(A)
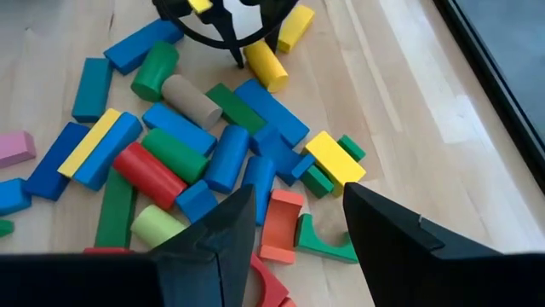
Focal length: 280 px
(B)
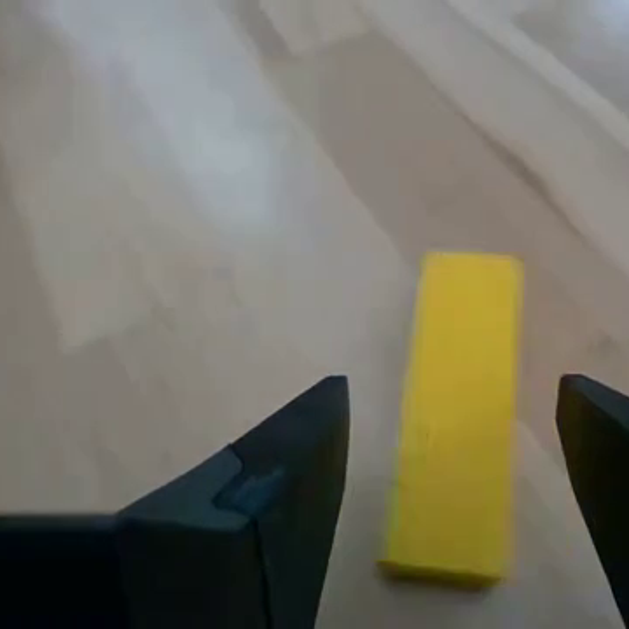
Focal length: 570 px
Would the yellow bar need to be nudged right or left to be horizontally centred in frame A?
right
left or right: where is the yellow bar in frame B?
right
